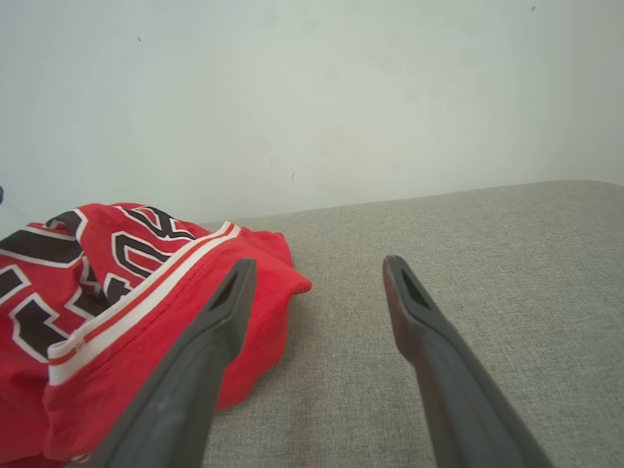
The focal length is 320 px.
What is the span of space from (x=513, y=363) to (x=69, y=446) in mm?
233

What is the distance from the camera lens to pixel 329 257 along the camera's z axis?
292 millimetres

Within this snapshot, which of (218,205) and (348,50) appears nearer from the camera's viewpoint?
(348,50)

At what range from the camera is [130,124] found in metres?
0.546

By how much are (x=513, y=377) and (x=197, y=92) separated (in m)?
0.537

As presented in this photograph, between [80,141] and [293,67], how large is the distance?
1.255 feet

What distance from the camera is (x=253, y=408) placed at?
17.7 cm

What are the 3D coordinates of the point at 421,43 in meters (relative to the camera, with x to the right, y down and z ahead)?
(0.151, -0.259, 0.444)

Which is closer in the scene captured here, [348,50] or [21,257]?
[21,257]

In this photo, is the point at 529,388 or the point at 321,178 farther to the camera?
the point at 321,178

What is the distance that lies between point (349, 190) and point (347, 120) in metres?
0.111

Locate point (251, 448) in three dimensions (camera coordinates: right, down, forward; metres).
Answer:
(-0.031, 0.111, 0.159)

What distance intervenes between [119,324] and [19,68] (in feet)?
1.970

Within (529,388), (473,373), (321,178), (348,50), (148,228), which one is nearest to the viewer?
(473,373)

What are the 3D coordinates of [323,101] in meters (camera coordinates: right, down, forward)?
(0.019, -0.198, 0.494)

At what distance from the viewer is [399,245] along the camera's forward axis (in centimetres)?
29.4

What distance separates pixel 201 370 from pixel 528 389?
16.9 cm

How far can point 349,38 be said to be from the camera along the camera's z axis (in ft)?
1.491

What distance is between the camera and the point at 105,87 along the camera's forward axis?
1.722 feet

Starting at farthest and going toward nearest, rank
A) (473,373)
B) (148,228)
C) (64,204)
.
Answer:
1. (64,204)
2. (148,228)
3. (473,373)

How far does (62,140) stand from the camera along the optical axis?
572 millimetres

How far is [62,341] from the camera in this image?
158 millimetres

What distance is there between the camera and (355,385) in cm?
17.6
